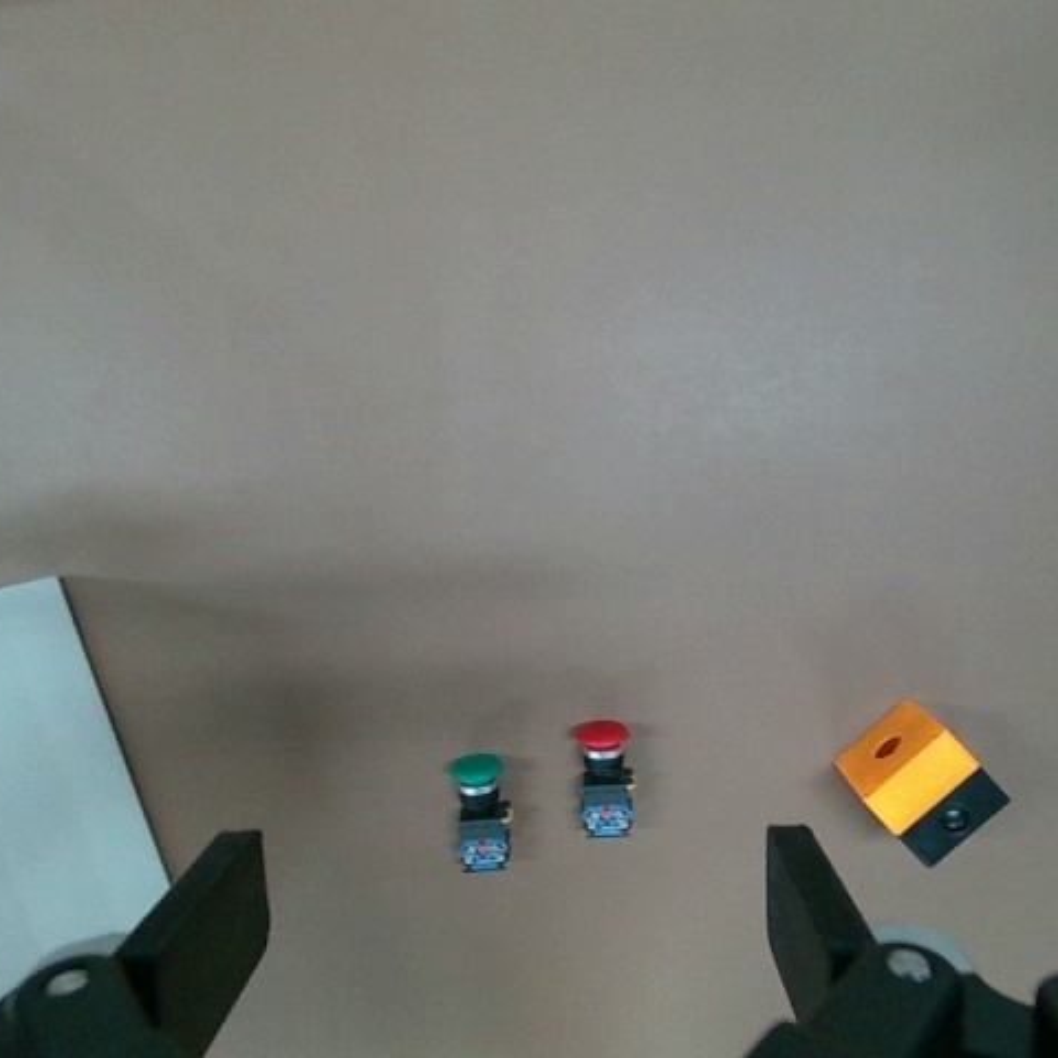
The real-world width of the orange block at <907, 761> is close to 7.1 cm.
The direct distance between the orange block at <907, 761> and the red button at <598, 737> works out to 20.7 cm.
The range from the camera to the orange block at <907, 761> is 55.7 cm.
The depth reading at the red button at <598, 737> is 60.8 cm.
